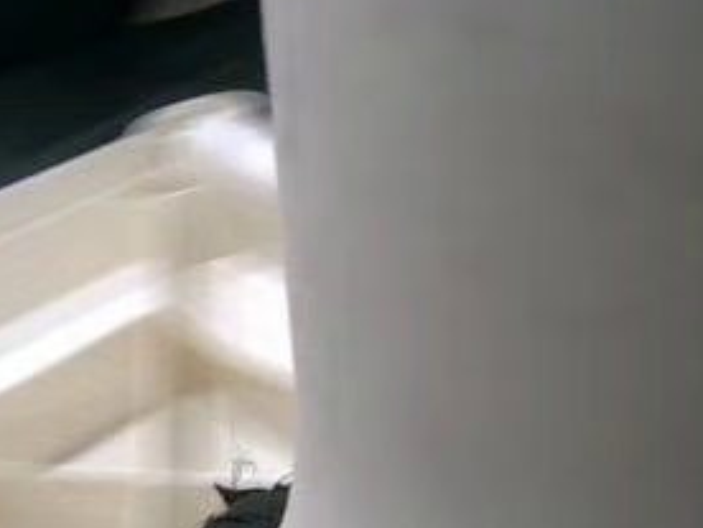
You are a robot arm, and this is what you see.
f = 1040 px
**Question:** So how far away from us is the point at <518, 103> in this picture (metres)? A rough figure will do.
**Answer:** Approx. 0.05 metres

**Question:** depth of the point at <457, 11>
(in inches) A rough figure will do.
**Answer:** Approx. 2 inches

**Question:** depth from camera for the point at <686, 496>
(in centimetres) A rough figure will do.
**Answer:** Approx. 5 centimetres

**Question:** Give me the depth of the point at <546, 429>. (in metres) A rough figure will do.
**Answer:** Approx. 0.05 metres

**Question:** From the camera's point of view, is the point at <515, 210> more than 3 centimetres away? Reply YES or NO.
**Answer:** YES

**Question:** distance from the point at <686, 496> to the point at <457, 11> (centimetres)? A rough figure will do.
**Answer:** Approx. 3 centimetres

